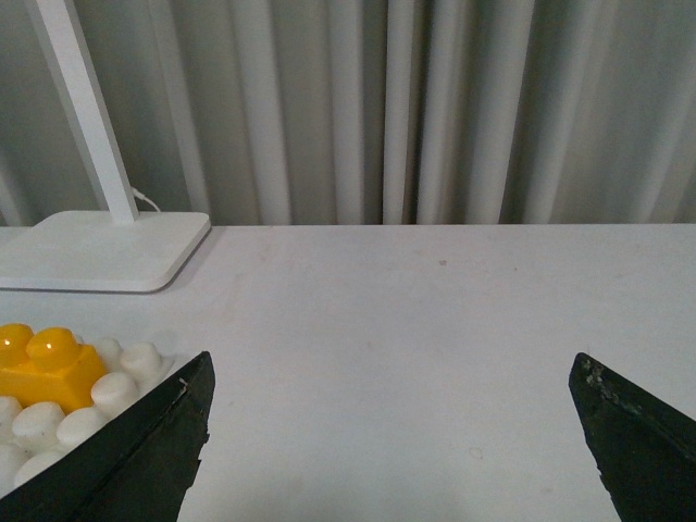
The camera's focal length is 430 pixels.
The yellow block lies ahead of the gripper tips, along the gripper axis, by 4.7 in.
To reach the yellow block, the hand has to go left.
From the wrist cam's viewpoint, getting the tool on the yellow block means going down.
